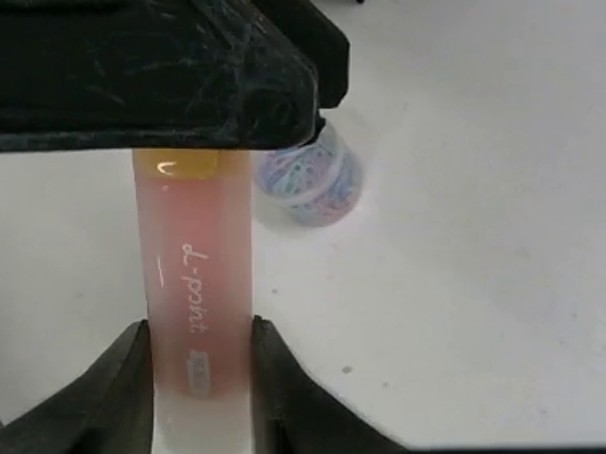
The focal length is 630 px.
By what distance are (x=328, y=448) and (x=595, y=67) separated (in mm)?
370

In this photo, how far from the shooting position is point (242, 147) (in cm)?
10.4

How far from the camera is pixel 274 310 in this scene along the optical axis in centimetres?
40.9

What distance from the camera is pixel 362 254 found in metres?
0.40

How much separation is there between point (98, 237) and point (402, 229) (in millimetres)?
235

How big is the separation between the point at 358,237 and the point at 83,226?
0.23m

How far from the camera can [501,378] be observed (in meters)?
0.35

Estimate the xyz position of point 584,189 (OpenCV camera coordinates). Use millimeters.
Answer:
(153, -20, 366)

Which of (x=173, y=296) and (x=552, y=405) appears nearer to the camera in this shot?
(x=173, y=296)

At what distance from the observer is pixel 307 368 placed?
39.0 centimetres

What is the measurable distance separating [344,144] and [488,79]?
0.327ft

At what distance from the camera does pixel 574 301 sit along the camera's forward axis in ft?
1.15

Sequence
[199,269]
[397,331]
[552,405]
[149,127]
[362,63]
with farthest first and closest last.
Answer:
[362,63]
[397,331]
[552,405]
[199,269]
[149,127]

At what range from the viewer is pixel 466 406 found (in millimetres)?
352

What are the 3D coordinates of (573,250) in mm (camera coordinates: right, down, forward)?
(145, 13, 359)

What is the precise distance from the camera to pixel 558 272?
0.36 m

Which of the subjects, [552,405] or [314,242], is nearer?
[552,405]

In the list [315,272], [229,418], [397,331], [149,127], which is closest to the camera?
[149,127]

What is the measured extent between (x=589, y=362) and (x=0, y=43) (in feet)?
1.07

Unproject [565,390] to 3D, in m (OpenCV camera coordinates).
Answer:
(0.134, 0.085, 0.338)

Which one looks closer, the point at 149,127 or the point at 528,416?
the point at 149,127

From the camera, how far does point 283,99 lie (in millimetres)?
100

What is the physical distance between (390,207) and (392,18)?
0.447 feet
